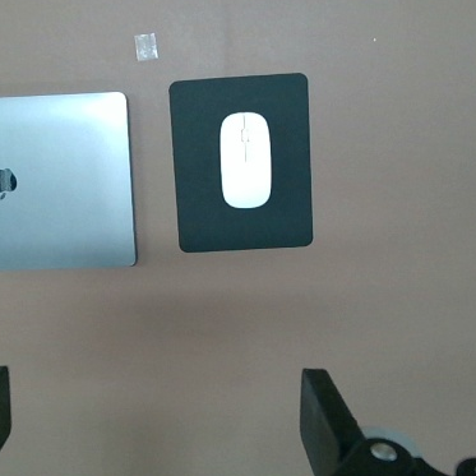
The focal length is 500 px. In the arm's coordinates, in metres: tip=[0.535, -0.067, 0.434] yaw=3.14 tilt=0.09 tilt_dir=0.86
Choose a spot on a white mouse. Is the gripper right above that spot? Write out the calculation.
White mouse: at (246, 161)
Spot straight below the gripper: (199, 188)
Gap right in the picture ≈ 0.058 m
Gap up in the picture ≈ 0.032 m
Picture right, in the arm's axes = (cos(yaw), sin(yaw)) = (cos(3.14), sin(3.14)) = (-1.000, 0.002)
Picture up, in the arm's axes = (-sin(yaw), cos(yaw)) = (-0.002, -1.000)
Move = gap right · picture right + gap up · picture up = 0.058 · (-1.000, 0.002) + 0.032 · (-0.002, -1.000) = (-0.058, -0.032) m
Goal = tip + move = (0.535, -0.067) + (-0.058, -0.032) = (0.477, -0.099) m
Distance to move = √((-0.058)² + (-0.032)²) = 0.066 m
Lined up (within 0.02 m)? 0.066 ≥ 0.02, so no
